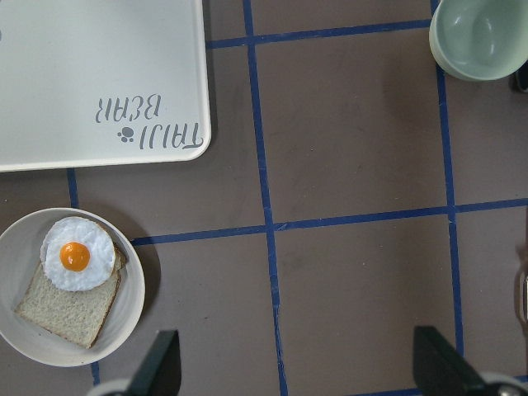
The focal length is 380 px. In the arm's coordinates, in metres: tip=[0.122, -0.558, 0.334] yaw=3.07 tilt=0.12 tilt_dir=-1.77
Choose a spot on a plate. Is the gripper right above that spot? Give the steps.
Plate: pixel (21, 241)
Going straight down, the gripper lands at: (272, 245)
Error right in the image ≈ -0.316 m
Error up in the image ≈ 0.014 m
Image right, in the arm's axes = (cos(yaw), sin(yaw)) = (cos(3.07), sin(3.07)) = (-0.997, 0.072)
Image up, in the arm's axes = (-sin(yaw), cos(yaw)) = (-0.072, -0.997)
Move = error right * image right + error up * image up = -0.316 * (-0.997, 0.072) + 0.014 * (-0.072, -0.997) = (0.314, -0.037) m
Goal = tip + move = (0.122, -0.558) + (0.314, -0.037) = (0.436, -0.595) m
Distance to move = sqrt(0.314^2 + (-0.037)^2) = 0.316 m
Lined up (within 0.02 m)? 0.316 >= 0.02, so no
